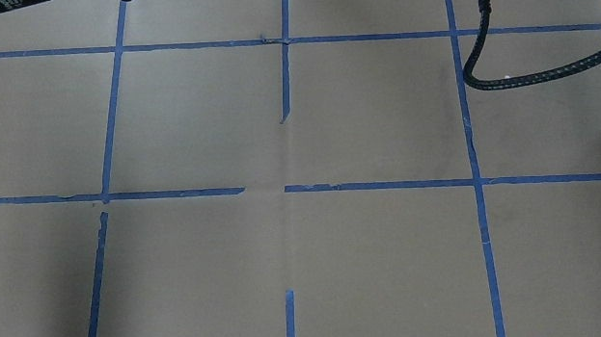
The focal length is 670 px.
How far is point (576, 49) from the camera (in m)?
0.946
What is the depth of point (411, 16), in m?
0.986
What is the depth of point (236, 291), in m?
0.830
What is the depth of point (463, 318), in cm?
80.0
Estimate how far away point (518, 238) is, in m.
0.839
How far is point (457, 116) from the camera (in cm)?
91.2
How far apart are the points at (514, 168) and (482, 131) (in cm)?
6.6
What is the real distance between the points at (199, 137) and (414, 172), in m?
0.293
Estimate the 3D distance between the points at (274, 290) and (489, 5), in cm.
52.4
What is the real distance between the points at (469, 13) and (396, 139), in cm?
24.0
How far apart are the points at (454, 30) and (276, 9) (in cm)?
26.3
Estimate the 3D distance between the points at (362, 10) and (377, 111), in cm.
17.2
